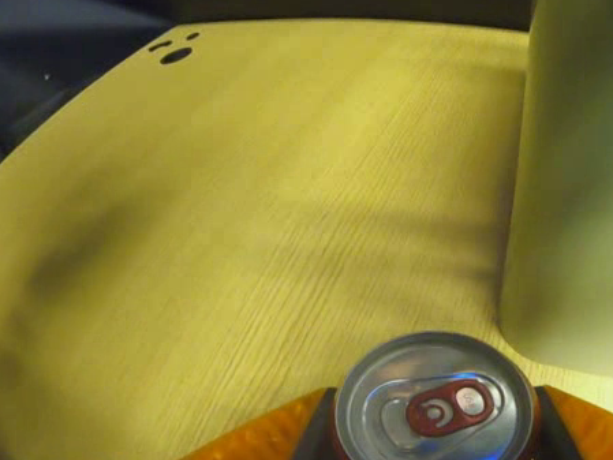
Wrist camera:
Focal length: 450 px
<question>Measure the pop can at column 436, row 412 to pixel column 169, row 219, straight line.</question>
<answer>319 mm.</answer>
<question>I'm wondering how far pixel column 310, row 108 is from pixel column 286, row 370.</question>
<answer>302 mm.</answer>
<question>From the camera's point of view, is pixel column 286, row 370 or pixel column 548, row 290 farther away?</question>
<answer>Pixel column 286, row 370.</answer>
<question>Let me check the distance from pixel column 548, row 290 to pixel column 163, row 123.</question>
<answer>478 mm.</answer>
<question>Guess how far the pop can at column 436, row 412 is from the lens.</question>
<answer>111 mm.</answer>
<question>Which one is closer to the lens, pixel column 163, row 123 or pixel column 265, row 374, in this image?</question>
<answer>Pixel column 265, row 374.</answer>
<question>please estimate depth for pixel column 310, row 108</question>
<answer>442 mm.</answer>
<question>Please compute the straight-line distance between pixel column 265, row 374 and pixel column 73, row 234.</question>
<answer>281 mm.</answer>
